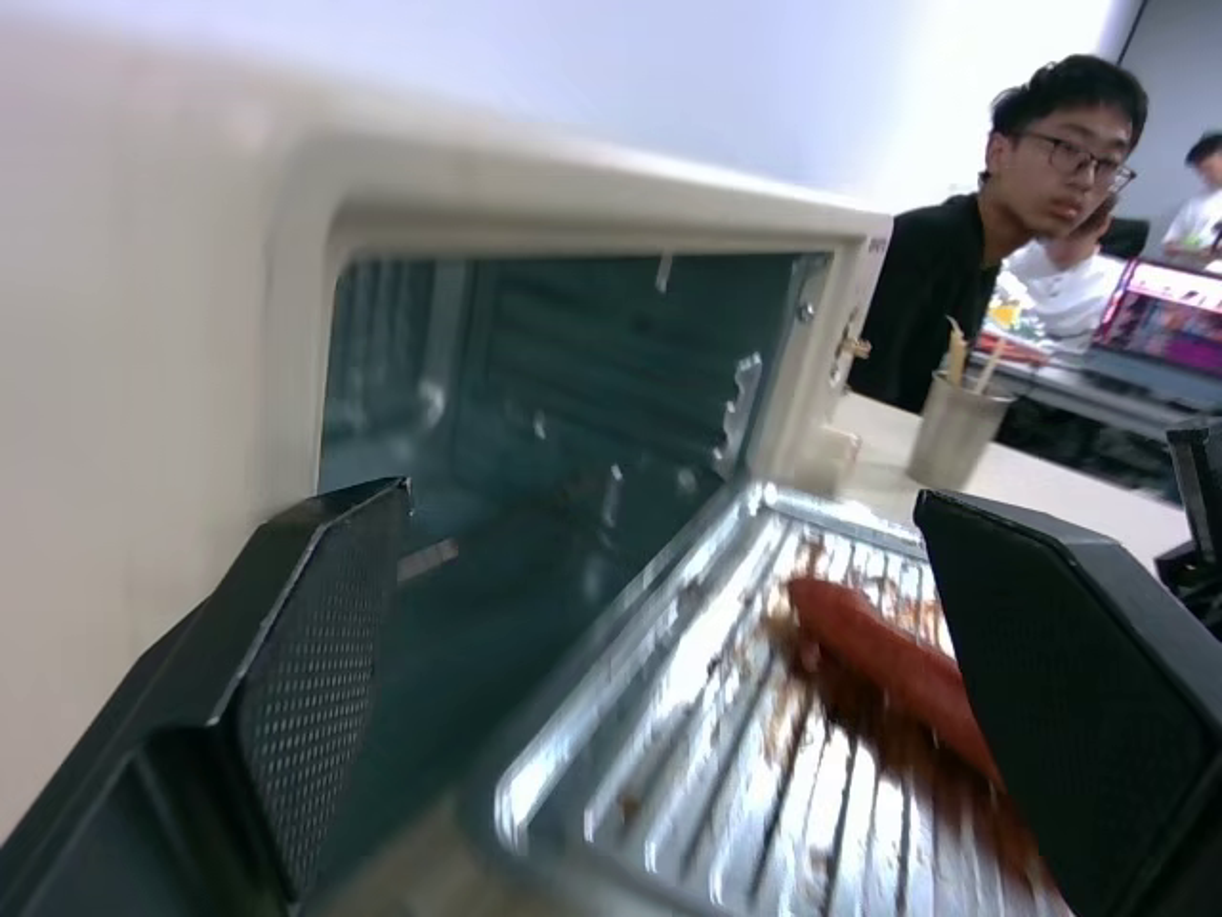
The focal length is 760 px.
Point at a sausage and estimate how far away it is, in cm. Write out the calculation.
Position in the image: (919, 677)
Edges: (888, 694), (925, 646)
Size in pixels = √((925 - 888)² + (694 - 646)²) = 61 px
Physical size ≈ 2.0 cm
Depth = focal length × physical size / size in pixels = 760 × 2.0 / 61 = 24.9 cm
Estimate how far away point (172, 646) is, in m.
0.063
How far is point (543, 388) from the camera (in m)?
0.413
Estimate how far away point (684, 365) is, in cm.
39.6
